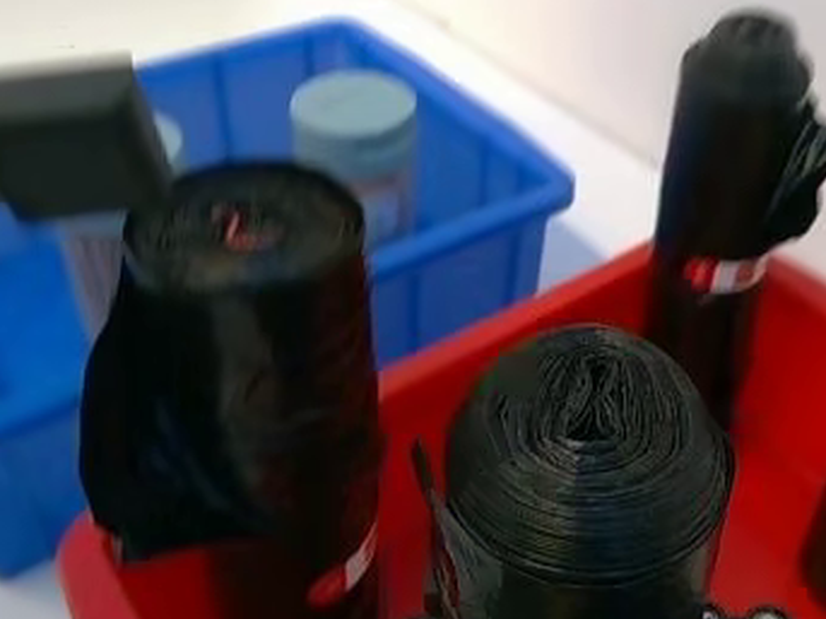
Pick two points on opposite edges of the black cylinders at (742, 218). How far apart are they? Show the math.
True span ~ 4.4 cm
Opposite edges: (661, 204), (808, 230)
Span in the image = sqrt((808 - 661)**2 + (230 - 204)**2) = 149 px
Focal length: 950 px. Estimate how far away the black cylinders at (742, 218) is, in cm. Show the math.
Depth = focal length * true span / span in the image = 950 * 4.4 / 149 = 28.1 cm
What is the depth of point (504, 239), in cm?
35.8
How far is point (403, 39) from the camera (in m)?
0.60
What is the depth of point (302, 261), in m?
0.17
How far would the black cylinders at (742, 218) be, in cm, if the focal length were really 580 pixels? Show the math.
Depth = focal length * true span / span in the image = 580 * 4.4 / 149 = 17.1 cm
